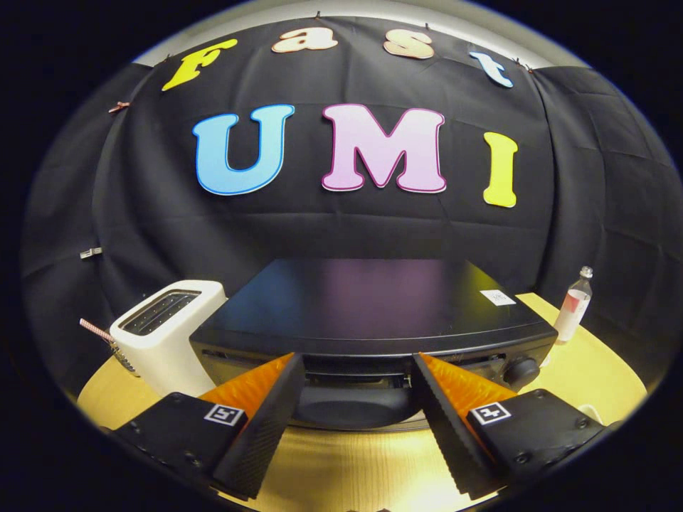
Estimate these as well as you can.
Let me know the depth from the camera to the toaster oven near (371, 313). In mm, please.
193 mm

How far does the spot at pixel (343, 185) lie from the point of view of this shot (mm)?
609 mm

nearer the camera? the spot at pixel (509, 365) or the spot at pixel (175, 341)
The spot at pixel (509, 365)

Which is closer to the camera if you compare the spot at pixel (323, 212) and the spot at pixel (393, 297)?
The spot at pixel (393, 297)

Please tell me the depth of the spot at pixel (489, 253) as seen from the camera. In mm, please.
688 mm

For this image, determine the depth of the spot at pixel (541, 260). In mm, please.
722 mm

